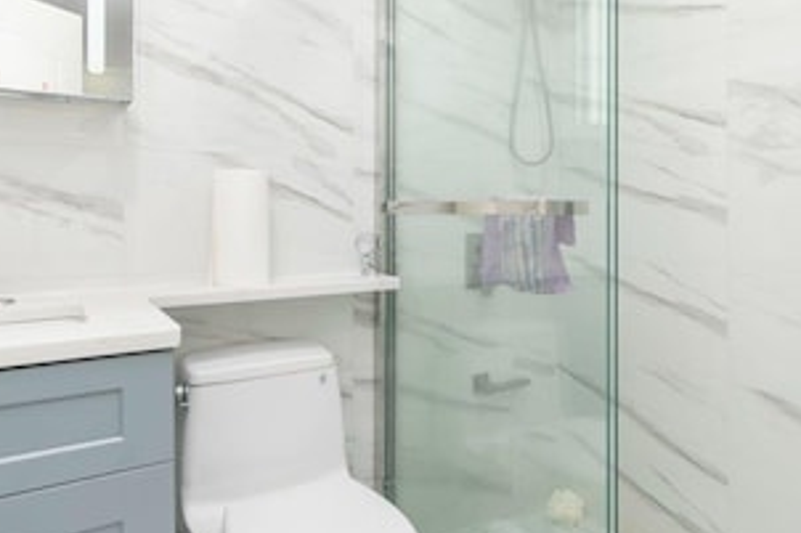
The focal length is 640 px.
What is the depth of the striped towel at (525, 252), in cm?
130.3
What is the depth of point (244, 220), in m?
1.499
